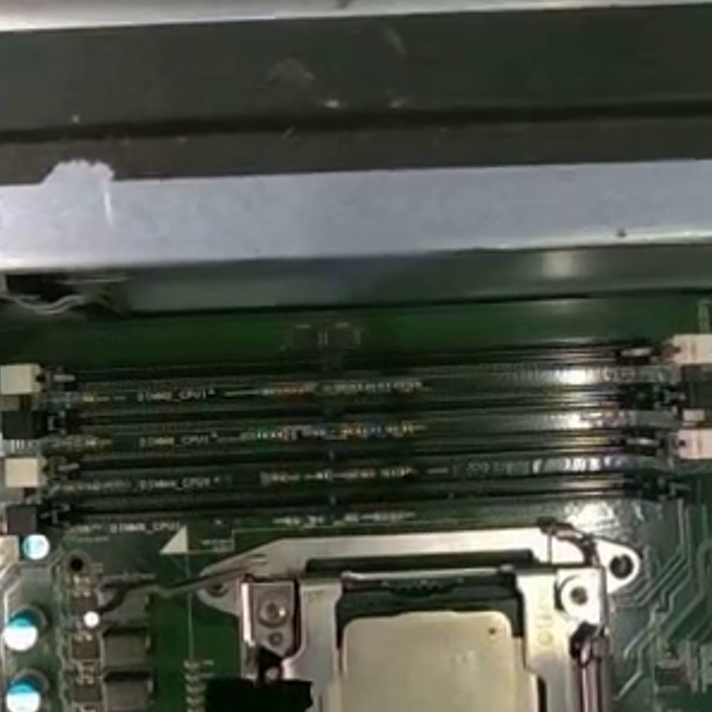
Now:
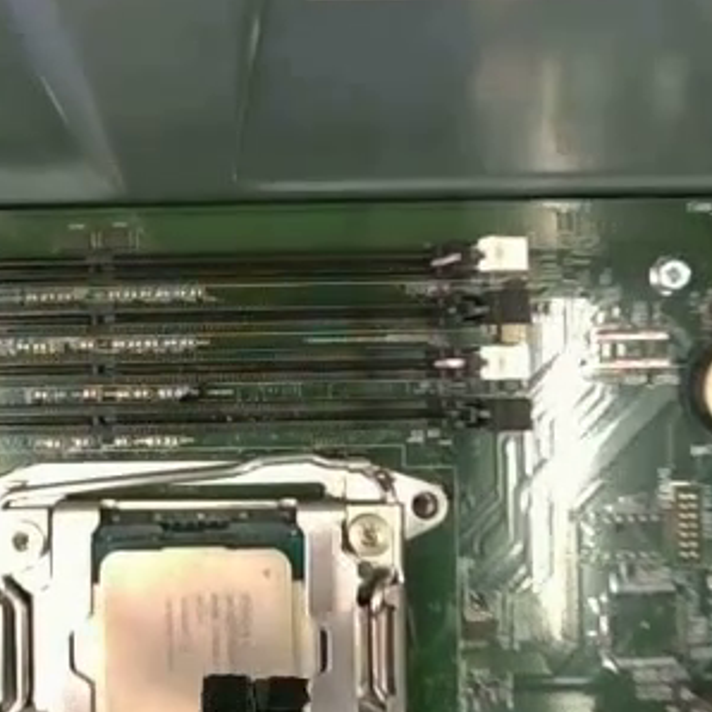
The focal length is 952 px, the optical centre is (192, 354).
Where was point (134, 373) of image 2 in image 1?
[361, 457]
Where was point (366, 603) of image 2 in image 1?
[577, 655]
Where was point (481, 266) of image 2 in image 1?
[676, 359]
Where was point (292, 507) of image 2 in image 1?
[510, 572]
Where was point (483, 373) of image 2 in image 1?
[682, 453]
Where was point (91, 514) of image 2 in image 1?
[335, 585]
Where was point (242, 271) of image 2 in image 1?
[454, 363]
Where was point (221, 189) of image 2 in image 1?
[438, 294]
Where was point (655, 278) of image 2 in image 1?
out of view
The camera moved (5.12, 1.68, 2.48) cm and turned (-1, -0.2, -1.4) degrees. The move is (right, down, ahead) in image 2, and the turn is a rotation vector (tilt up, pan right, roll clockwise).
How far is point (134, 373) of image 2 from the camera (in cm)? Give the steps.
Same point in image 1: (361, 457)
Lens distortion: small
Without the rotation = (361, 457) rotated by (1, 0.2, 1.4) degrees = (362, 444)
Shift in x = 362 − 134 = 228 px
Pixels from centre = 362 − 192 = 170 px
Depth = (focal length × move right − pixels from centre × move ahead) ÷ shift = (952 × 5.12 − 170 × 2.48) ÷ 228 = (4874.24 − 421.6) ÷ 228 = 4452.64 ÷ 228 = 19.5 cm
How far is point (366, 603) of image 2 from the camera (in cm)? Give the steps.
Same point in image 1: (577, 655)
Lens distortion: small
Without the rotation = (577, 655) rotated by (1, 0.2, 1.4) degrees = (572, 647)
Shift in x = 572 − 366 = 206 px
Pixels from centre = 572 − 192 = 380 px
Depth = (focal length × move right − pixels from centre × move ahead) ÷ shift = (952 × 5.12 − 380 × 2.48) ÷ 206 = (4874.24 − 942.4) ÷ 206 = 3931.84 ÷ 206 = 19.1 cm
